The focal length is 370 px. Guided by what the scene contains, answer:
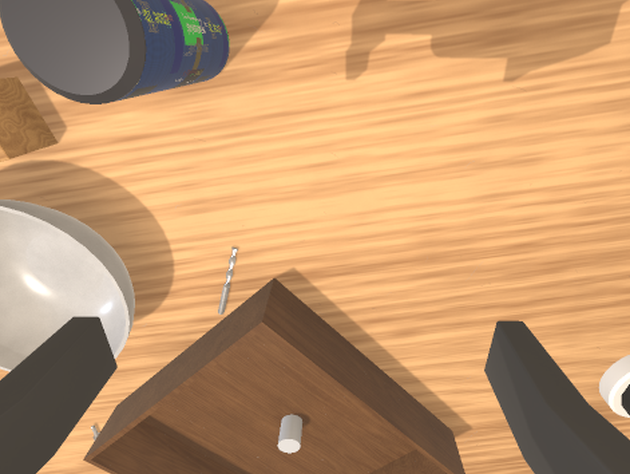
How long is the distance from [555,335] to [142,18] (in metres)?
0.429

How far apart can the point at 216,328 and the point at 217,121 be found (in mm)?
199

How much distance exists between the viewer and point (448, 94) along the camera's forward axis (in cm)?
26.8

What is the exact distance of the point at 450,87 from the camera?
0.266m

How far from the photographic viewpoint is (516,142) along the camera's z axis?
0.280 meters

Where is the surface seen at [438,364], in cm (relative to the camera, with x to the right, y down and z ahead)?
(13.7, 14.1, 39.0)

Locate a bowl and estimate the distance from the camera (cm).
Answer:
(15,277), 35.7 cm

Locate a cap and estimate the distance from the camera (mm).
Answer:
(290,434), 410 mm

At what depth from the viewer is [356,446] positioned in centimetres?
45.5

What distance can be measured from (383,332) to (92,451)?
314 mm

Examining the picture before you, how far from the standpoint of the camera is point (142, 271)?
14.00 inches

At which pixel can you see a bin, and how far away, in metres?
[241,422], 0.443 metres

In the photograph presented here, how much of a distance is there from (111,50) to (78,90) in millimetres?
23

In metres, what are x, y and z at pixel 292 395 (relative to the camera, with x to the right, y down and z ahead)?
(-0.024, 0.182, 0.418)

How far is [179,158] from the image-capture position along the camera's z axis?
0.304 m

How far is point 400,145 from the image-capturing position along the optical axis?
11.32 inches

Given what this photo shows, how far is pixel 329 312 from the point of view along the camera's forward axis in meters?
0.366

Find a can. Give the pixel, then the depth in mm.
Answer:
[105,27], 144 mm
